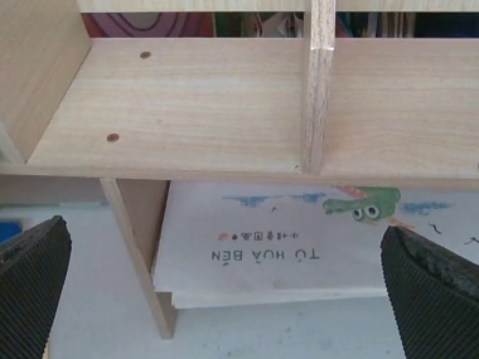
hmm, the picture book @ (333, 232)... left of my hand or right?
I'm going with right.
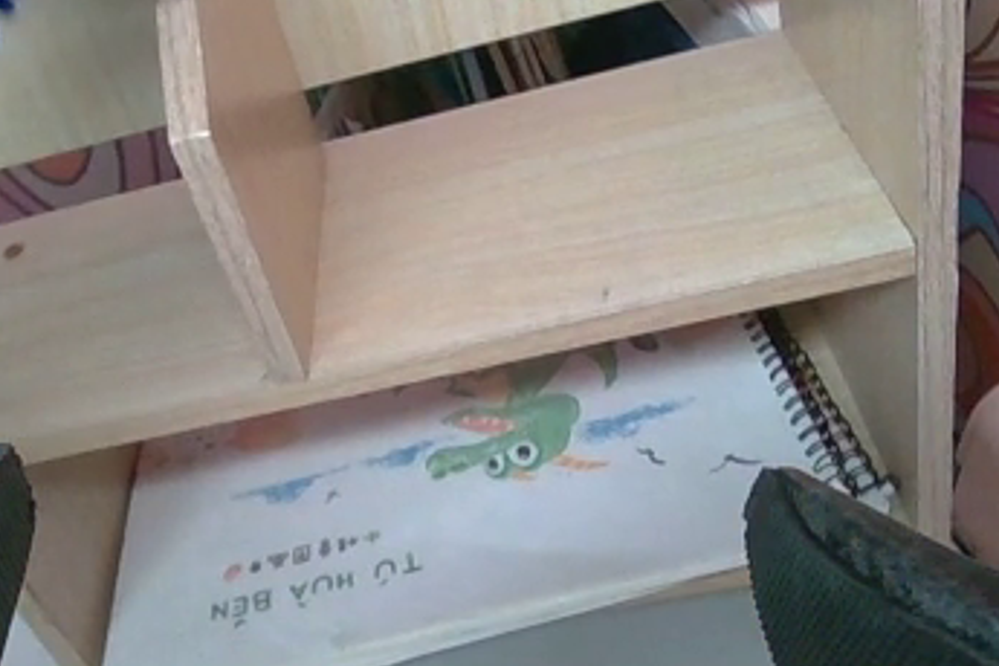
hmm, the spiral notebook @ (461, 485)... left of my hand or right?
I'm going with right.
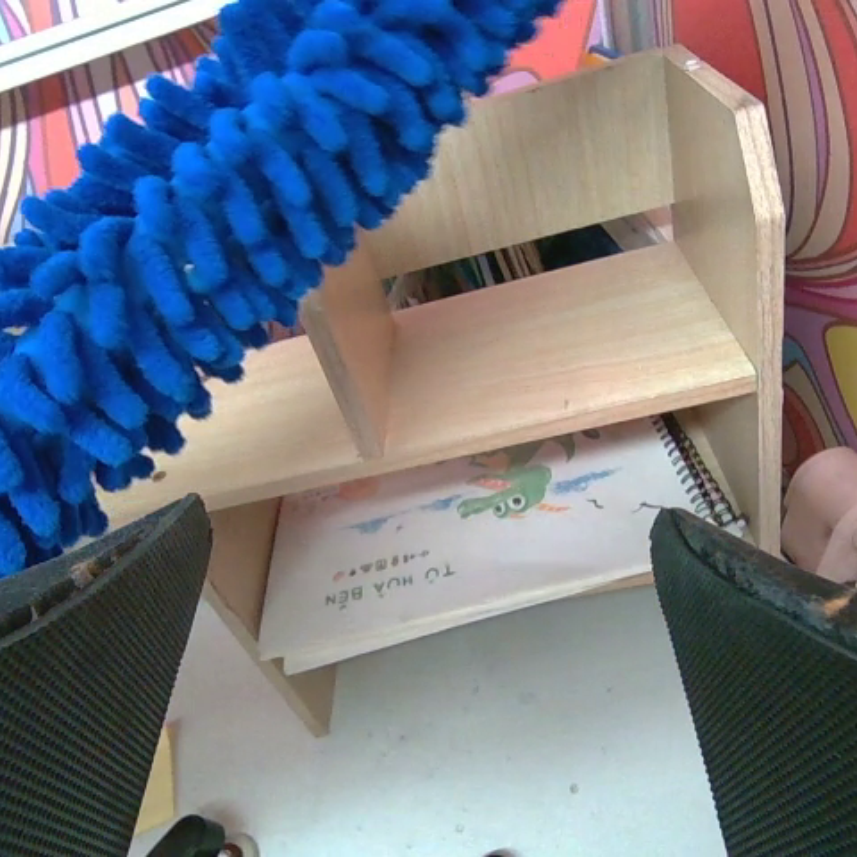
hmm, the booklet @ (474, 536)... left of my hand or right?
I'm going with right.
